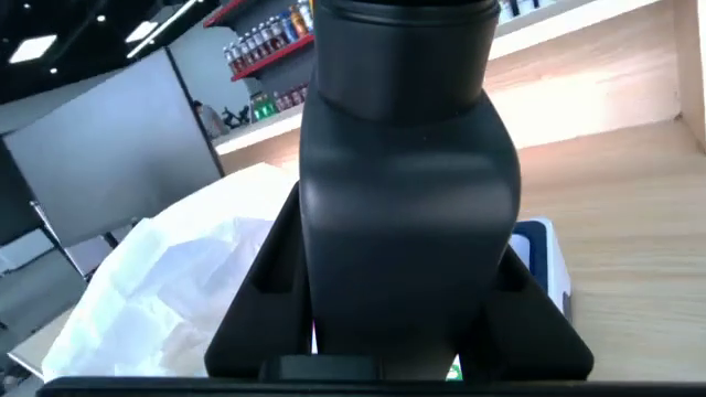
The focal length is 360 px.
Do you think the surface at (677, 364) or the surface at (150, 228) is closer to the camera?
the surface at (677, 364)
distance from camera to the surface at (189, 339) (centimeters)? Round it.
42 cm
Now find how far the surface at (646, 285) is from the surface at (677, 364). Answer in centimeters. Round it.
6 cm
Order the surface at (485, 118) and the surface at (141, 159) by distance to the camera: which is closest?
the surface at (485, 118)
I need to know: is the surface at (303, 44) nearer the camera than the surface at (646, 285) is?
no
